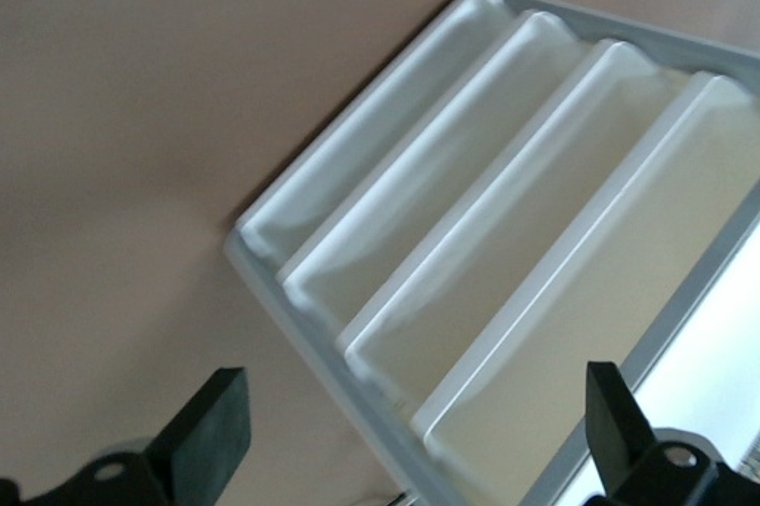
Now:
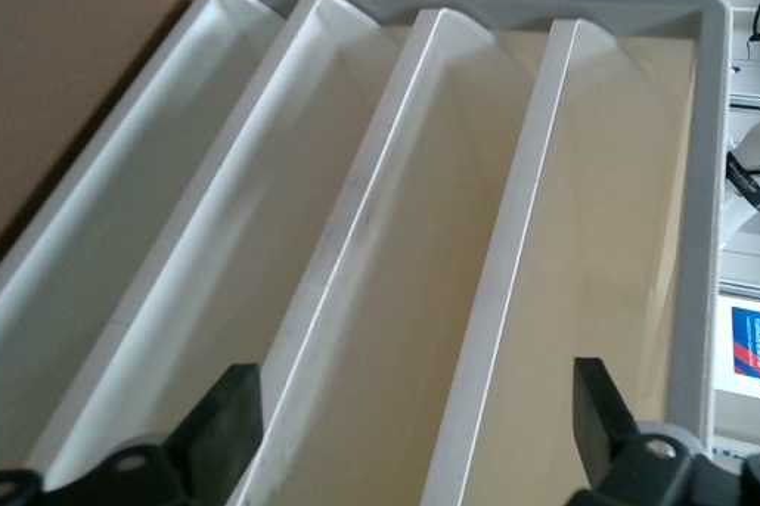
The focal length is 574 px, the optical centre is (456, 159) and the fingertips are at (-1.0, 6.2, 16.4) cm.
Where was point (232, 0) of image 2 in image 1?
[484, 0]
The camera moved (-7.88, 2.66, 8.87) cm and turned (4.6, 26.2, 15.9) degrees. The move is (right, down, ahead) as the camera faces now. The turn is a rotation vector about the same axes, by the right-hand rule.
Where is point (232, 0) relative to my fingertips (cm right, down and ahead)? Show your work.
Match in image 1: (484, 0)
Lens distortion: small
Corrected for the turn = (484, 0) rotated by (-4.6, -26.2, -15.9) degrees = (169, 72)
Shift in y = 72 - 0 = 72 px
Pixels from centre = 72 - 159 = -87 px
Depth = (focal length * move down - pixels from centre * move ahead) / shift = (574 * 2.66 - (-87) * 8.87) / 72 = (1526.84 - (-771.69)) / 72 = 2298.53 / 72 = 31.9 cm
Right of the camera = (x - centre x) * depth / focal length = (232 - 456) * 31.9 / 574 = -12.4 cm
Down from the camera = (y - centre y) * depth / focal length = (0 - 159) * 31.9 / 574 = -8.8 cm
Offset = (right, down, depth) - fingertips = (-12.4, -8.8, 31.9) - (-1.0, 6.2, 16.4) = (-11.4, -15.0, 15.5) cm
Would closing now pinch that exact spot? no
